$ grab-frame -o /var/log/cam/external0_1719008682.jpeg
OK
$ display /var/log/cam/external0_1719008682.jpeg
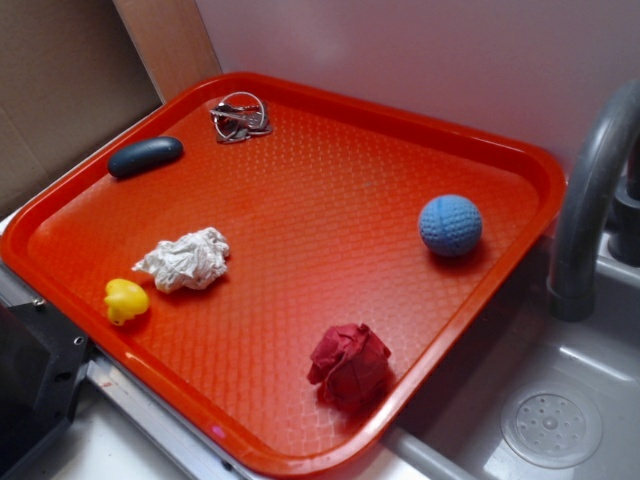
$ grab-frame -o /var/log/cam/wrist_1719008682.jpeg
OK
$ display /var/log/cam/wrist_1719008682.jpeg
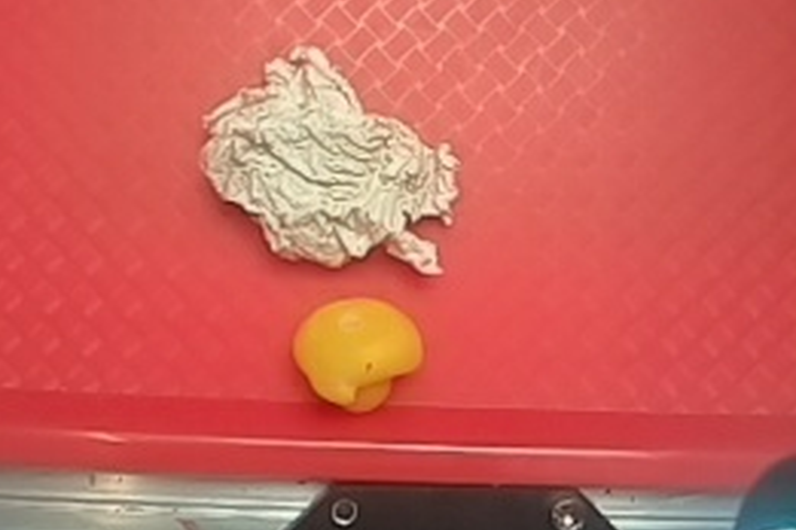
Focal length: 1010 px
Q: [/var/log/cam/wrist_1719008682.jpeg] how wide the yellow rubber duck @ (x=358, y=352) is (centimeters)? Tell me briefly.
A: To grasp the yellow rubber duck @ (x=358, y=352), the gripper must open about 3.1 cm.
